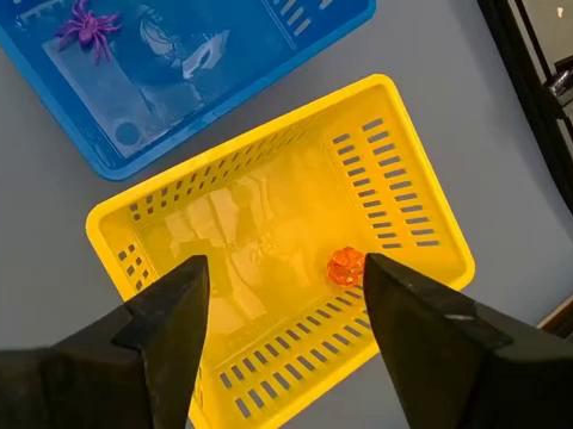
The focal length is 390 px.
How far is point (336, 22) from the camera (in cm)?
19.8
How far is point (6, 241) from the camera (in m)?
0.183
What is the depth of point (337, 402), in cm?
23.1
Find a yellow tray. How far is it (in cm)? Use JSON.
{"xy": [226, 196], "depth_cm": 21.5}
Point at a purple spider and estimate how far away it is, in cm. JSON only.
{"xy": [84, 24], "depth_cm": 19.6}
